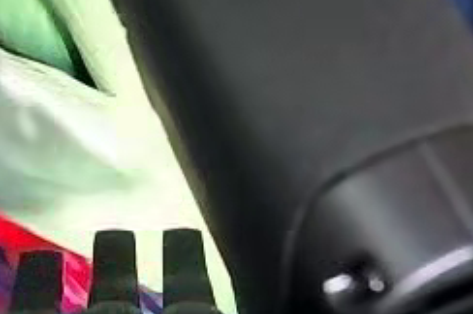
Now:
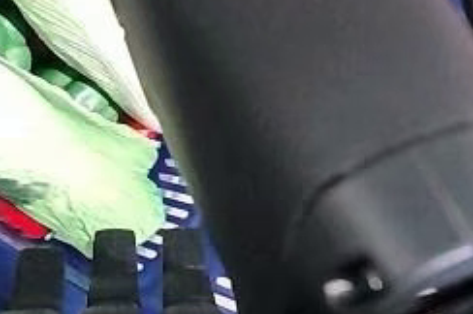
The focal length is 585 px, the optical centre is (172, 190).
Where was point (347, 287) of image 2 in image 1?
on the gripper
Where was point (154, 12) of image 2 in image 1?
on the gripper
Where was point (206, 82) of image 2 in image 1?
on the gripper
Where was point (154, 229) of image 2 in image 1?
out of view
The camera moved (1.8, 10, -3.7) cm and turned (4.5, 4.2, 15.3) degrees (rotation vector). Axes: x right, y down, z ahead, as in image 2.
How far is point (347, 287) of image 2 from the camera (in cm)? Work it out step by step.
Same point in image 1: it moves with the camera, so can't triangulate
Estimated depth ≈ 5.2 cm
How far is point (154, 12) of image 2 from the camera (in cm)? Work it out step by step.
Same point in image 1: it moves with the camera, so can't triangulate
Estimated depth ≈ 7.2 cm
